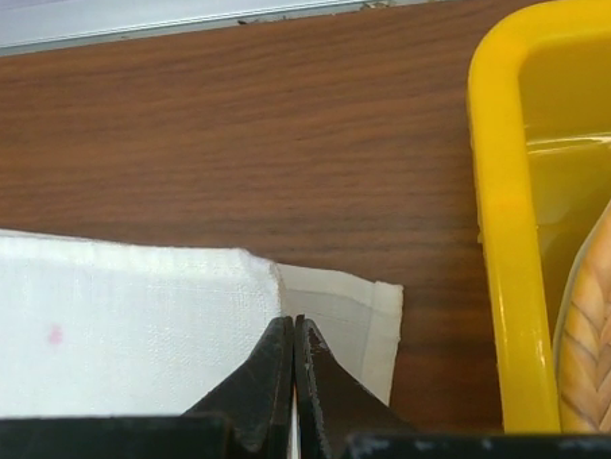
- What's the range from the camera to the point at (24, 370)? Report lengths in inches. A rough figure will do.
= 8
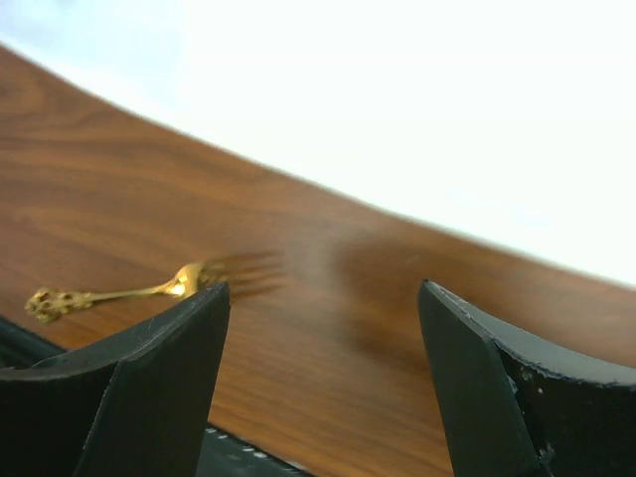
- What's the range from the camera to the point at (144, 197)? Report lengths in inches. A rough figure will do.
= 10
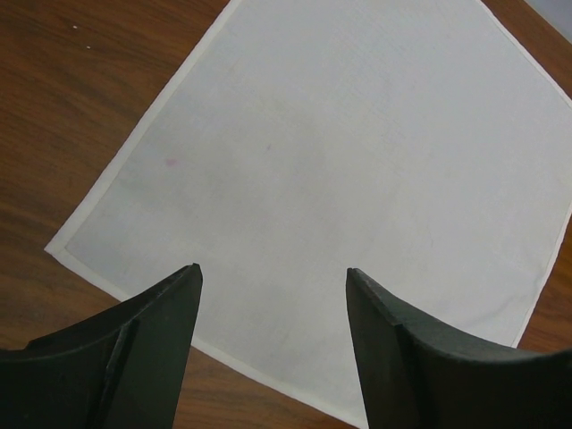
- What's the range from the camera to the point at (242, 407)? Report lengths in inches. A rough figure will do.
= 12
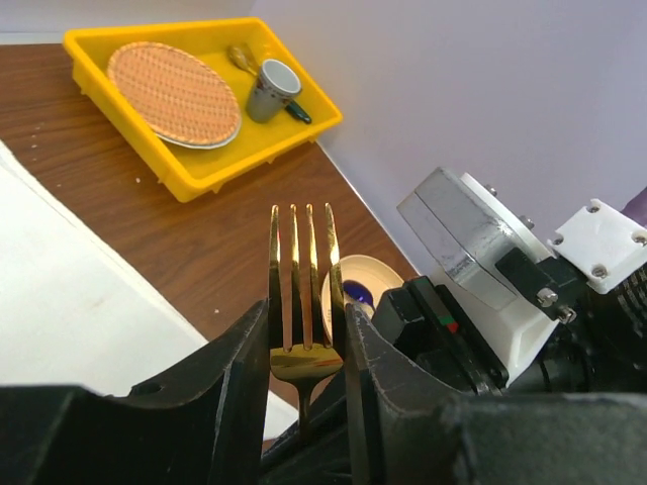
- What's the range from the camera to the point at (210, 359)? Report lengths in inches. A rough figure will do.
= 4
